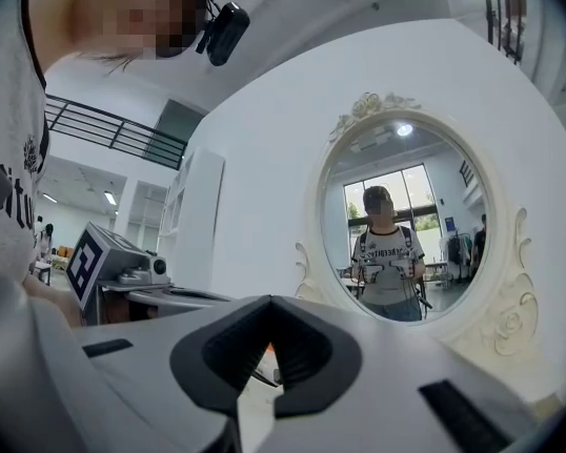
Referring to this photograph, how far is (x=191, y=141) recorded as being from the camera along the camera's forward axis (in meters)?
2.490

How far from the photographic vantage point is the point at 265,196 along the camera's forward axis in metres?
0.693

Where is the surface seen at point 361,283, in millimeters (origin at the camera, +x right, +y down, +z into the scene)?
(207, 152, 391)

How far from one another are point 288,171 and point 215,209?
0.632 m

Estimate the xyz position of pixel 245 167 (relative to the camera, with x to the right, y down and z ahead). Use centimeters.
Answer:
(-21.6, -34.0, 86.1)

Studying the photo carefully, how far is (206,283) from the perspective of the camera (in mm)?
907

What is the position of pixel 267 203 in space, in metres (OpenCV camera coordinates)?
(-0.065, -0.099, 0.671)

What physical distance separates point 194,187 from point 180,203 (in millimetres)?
256

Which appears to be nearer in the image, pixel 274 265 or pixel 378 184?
pixel 378 184

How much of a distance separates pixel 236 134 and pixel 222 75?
11.126 feet

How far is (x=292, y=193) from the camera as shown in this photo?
1.923 ft

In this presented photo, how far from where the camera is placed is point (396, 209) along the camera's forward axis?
0.376 meters

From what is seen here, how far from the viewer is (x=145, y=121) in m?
2.250

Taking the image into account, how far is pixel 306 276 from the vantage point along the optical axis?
48.0 centimetres

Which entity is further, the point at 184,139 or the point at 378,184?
the point at 184,139

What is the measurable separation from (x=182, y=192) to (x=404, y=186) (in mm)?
1264

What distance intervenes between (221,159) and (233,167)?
0.224 metres

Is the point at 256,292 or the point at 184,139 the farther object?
the point at 184,139

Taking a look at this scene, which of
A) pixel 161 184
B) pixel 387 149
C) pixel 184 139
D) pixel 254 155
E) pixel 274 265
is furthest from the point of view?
pixel 184 139

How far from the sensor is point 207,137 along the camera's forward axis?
1704 millimetres

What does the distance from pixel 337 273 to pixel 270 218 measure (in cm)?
33.8

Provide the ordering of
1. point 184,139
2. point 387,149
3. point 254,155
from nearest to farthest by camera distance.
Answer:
point 387,149, point 254,155, point 184,139

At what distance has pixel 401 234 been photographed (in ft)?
1.167
